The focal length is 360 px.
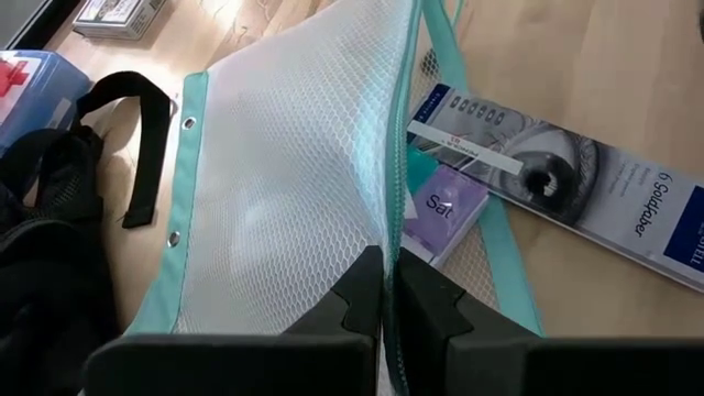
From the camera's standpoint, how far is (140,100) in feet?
1.125

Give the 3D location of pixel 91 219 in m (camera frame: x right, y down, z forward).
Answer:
(-0.209, 0.015, 0.280)

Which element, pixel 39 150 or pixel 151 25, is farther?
pixel 151 25

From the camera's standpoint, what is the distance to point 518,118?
0.744 ft

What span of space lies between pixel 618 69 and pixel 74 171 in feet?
1.401

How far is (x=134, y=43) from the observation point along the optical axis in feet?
1.308

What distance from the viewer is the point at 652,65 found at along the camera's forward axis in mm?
225

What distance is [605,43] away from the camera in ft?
0.789

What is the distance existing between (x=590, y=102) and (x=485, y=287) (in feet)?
0.462

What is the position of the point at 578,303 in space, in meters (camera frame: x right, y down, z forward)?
(0.118, 0.054, 0.187)

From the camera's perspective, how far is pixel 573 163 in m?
0.208

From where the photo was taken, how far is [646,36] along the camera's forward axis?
234mm

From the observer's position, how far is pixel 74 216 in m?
0.277

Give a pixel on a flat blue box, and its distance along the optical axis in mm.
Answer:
(572, 180), 204 mm

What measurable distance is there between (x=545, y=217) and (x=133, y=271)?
291mm

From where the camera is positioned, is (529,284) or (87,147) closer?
(529,284)

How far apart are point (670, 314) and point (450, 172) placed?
0.427ft

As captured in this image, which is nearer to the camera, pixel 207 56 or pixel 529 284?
pixel 529 284
